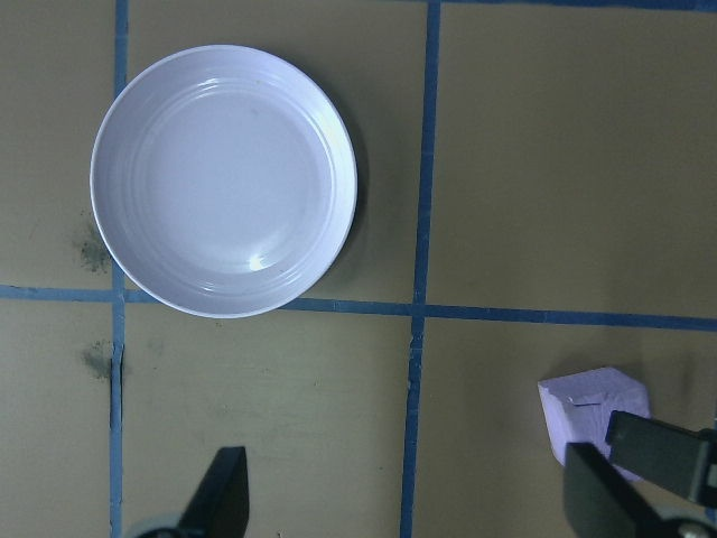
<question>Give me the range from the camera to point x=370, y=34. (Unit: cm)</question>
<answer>40</answer>
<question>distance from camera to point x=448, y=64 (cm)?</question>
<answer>39</answer>
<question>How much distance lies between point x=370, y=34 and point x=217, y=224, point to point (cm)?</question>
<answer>19</answer>
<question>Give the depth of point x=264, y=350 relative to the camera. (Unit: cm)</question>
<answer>42</answer>
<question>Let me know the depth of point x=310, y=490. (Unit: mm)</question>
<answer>422</answer>
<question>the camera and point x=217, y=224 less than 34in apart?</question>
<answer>Yep</answer>
